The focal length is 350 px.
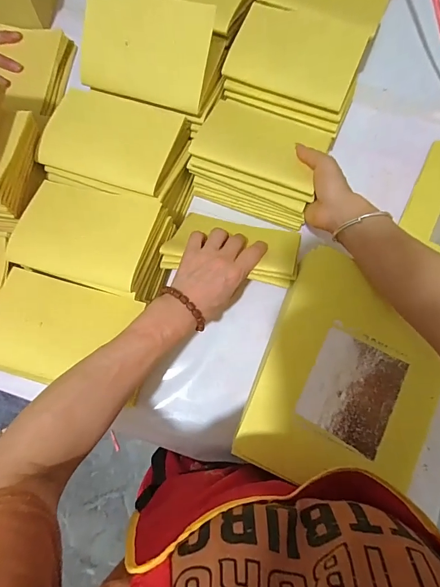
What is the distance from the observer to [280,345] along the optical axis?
364 millimetres

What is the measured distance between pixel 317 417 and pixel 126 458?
3.805 feet

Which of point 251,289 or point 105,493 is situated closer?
point 251,289

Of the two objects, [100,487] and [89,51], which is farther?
[100,487]

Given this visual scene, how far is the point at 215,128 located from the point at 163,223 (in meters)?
0.143

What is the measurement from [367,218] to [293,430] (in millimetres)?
222

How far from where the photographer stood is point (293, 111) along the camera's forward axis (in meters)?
0.469

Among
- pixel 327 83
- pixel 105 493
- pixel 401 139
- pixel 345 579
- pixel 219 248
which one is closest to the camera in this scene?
pixel 345 579

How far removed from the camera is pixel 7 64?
54.7cm

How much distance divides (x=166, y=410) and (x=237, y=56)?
1.561ft

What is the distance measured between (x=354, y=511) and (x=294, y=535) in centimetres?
4.0

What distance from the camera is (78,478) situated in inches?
49.76

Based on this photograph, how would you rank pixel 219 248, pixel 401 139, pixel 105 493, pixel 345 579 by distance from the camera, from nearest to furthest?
pixel 345 579 < pixel 219 248 < pixel 401 139 < pixel 105 493

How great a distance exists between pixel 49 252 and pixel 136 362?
22.2 cm

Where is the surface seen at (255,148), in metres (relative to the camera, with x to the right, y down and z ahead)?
(0.046, -0.185, 0.453)

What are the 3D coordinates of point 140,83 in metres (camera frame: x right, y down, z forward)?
(-0.099, -0.263, 0.443)

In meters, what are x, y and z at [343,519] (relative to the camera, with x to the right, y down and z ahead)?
(0.074, 0.136, 0.214)

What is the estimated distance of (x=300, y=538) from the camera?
0.215 meters

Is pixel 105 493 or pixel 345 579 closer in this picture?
pixel 345 579

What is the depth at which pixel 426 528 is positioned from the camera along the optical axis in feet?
0.750

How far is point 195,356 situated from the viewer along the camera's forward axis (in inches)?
19.19

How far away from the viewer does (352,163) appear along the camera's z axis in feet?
1.836

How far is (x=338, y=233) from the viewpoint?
0.378 meters
